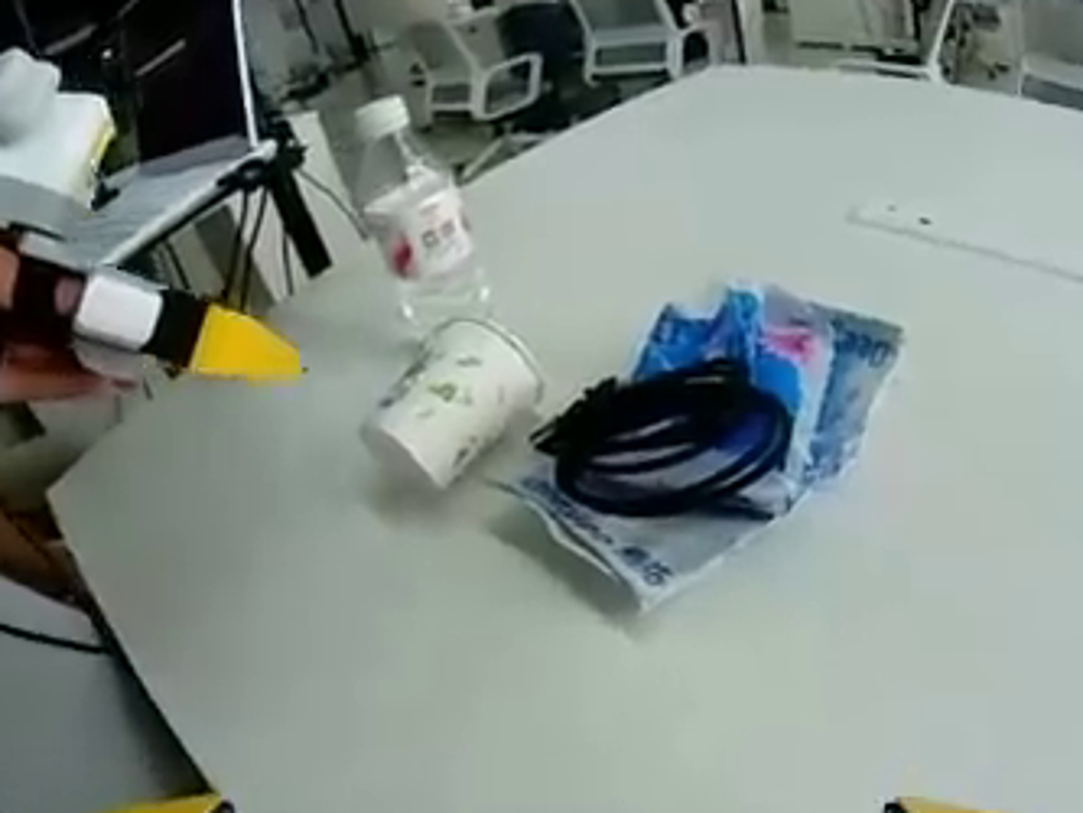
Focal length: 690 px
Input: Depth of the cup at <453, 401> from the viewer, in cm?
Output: The camera sees the cup at <453, 401> at a depth of 33.3 centimetres.
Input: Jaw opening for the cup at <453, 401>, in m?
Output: Width-wise, the cup at <453, 401> comes in at 0.058 metres.
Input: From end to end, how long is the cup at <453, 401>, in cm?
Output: At its longest, the cup at <453, 401> measures roughly 9.2 centimetres.
